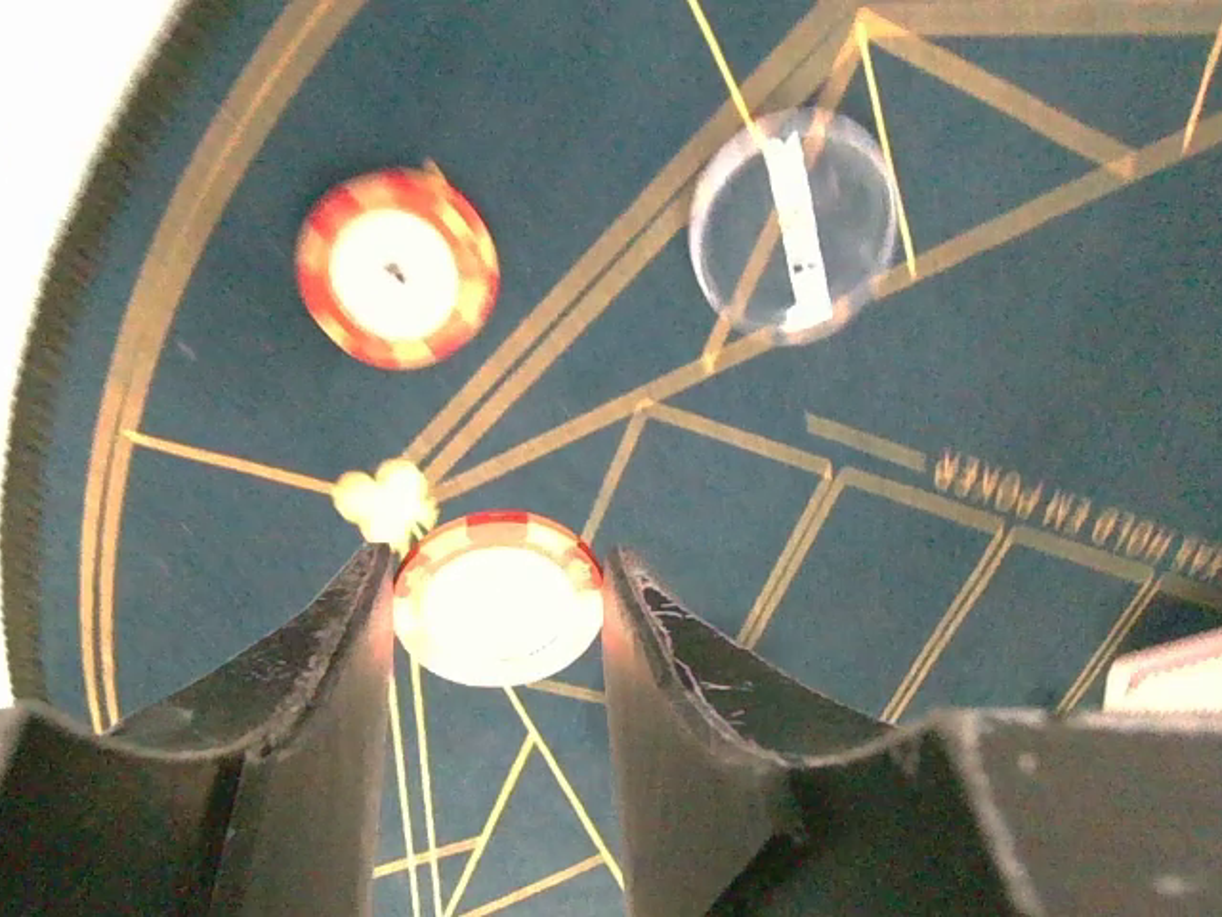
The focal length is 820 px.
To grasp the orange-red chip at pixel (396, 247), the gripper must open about 0.044 m.
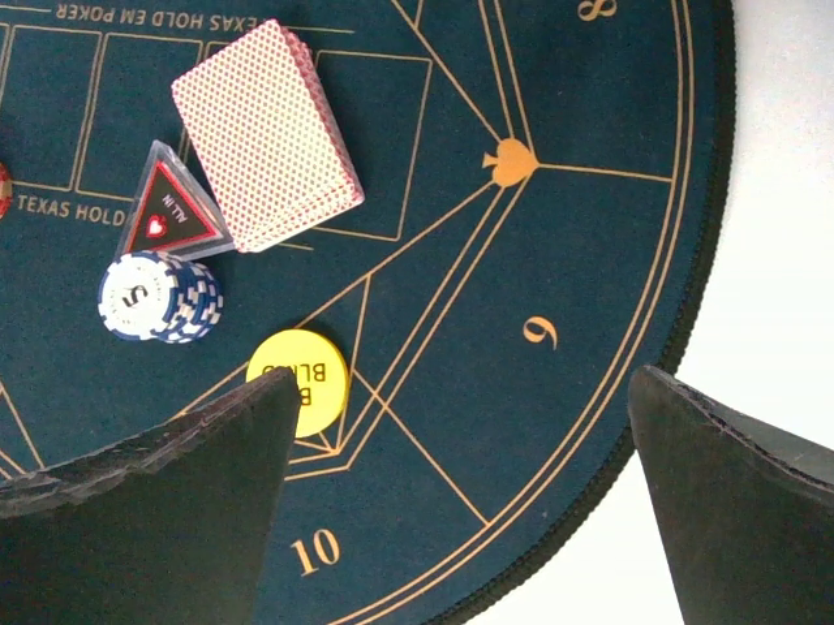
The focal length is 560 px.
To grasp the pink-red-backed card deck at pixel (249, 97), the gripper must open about 0.068 m.
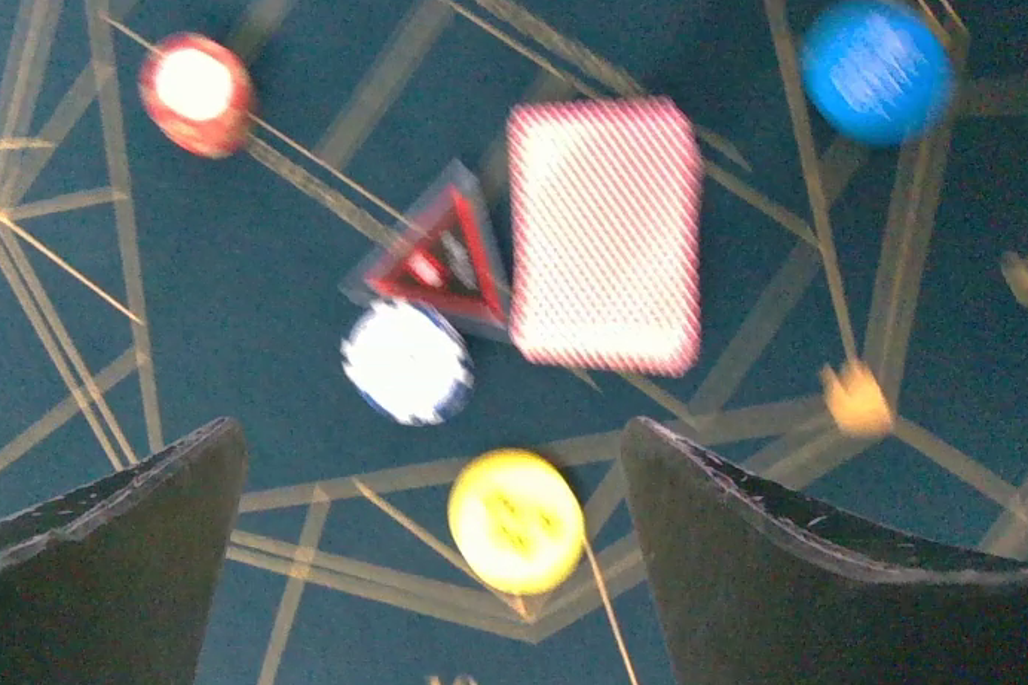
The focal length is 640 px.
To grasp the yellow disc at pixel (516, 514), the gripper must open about 0.050 m.
